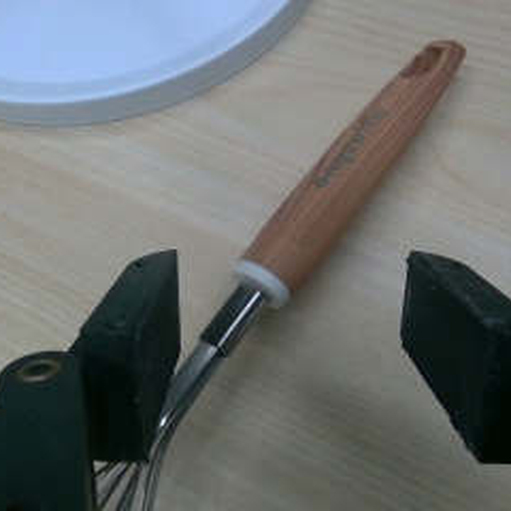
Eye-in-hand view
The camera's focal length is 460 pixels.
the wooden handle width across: 0.7 inches
